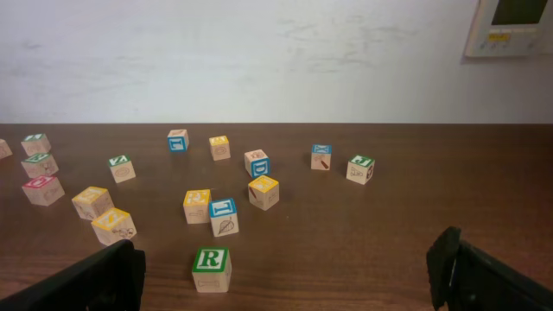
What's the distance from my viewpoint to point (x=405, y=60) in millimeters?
555 millimetres
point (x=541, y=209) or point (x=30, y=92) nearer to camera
point (x=541, y=209)
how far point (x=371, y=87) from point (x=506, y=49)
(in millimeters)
247 millimetres
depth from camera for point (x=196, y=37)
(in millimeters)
553 millimetres
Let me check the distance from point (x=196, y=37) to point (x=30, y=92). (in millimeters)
414 millimetres
